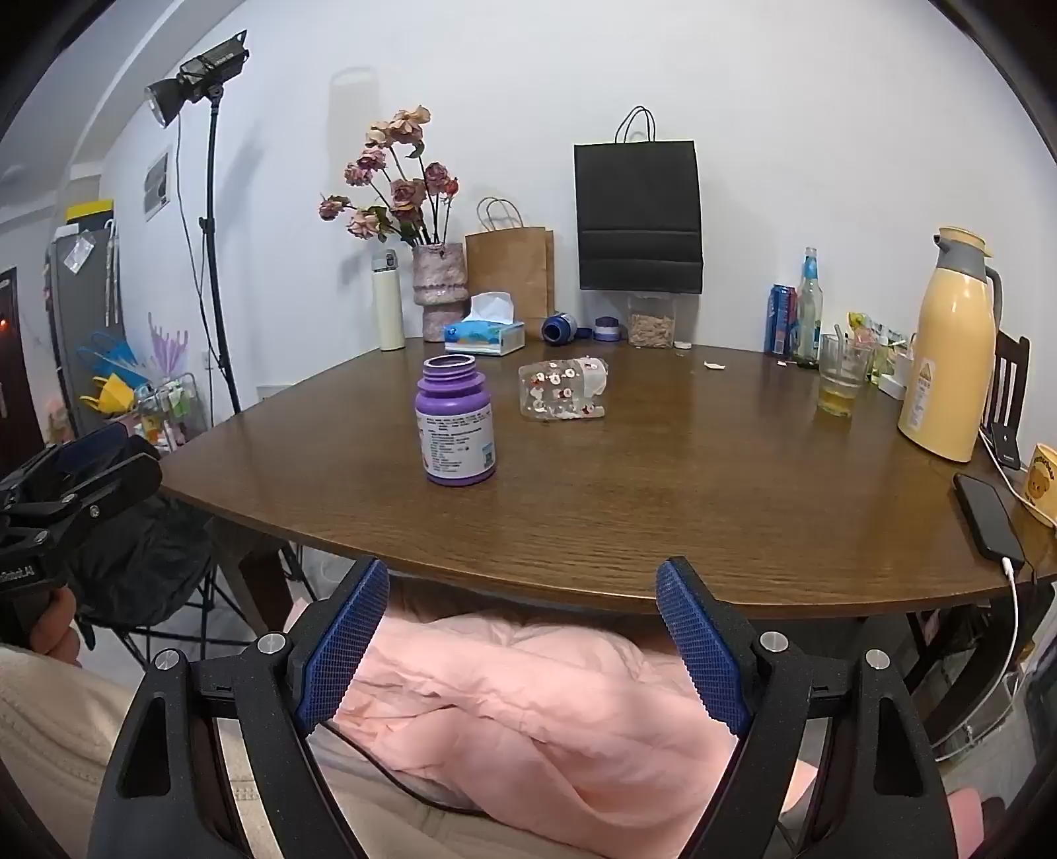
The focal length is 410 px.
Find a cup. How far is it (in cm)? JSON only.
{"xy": [842, 362], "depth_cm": 42.7}
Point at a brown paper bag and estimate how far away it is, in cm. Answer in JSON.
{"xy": [512, 260], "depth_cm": 85.0}
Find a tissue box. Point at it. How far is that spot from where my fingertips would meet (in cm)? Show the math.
Where the fingertips would meet: at (526, 561), depth ~ 12.9 cm
Tissue box: at (471, 335), depth ~ 75.8 cm
Forward = object depth - fingertip depth = 75.8 - 12.9 = 62.9 cm
Right of the fingertips ~ -10.1 cm
Down from the fingertips ~ -25.8 cm
Straight-line distance = sqrt(forward**2 + right**2 + down**2) = sqrt(62.9**2 + (-10.1)**2 + (-25.8)**2) = 68.7 cm
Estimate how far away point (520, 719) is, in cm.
20.9
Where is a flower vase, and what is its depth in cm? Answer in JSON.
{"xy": [438, 273], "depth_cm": 85.2}
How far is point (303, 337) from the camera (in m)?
1.176
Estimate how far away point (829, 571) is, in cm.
20.5
